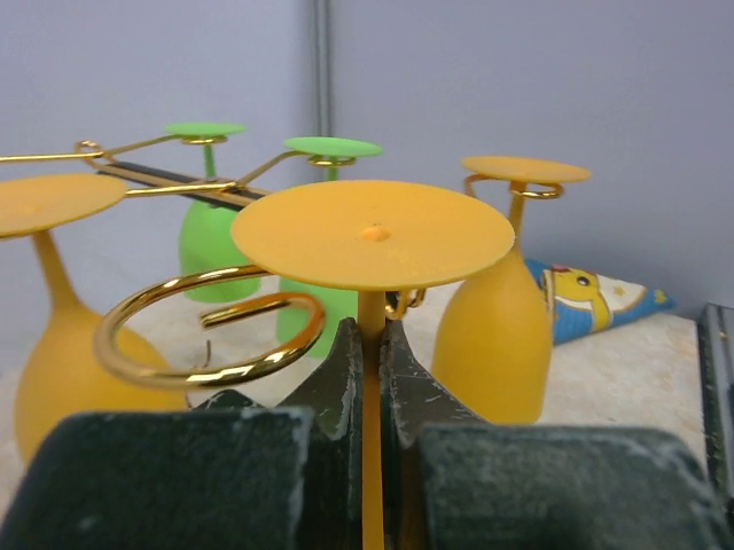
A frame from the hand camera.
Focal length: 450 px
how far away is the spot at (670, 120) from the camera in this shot It's roughly 62.8 centimetres from the lens.
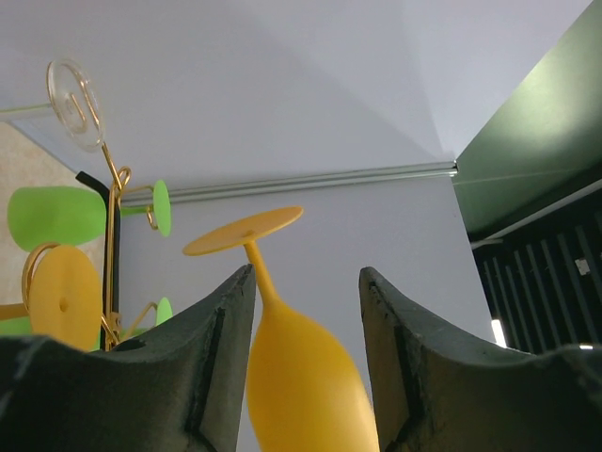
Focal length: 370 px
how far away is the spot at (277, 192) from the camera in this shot It's roughly 102.2 centimetres from the lens.
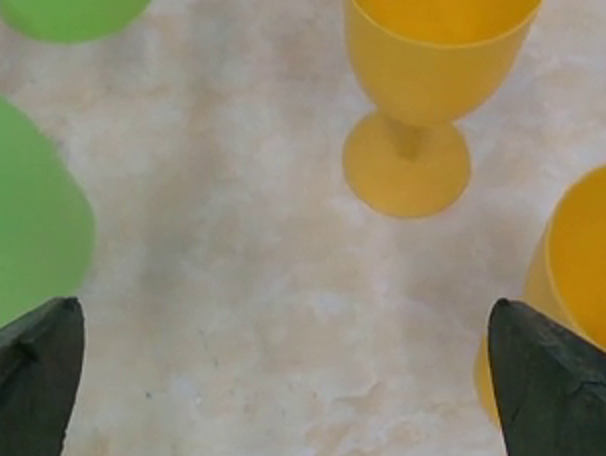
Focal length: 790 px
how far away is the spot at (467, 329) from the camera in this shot It's roughly 42.2 centimetres from the lens.
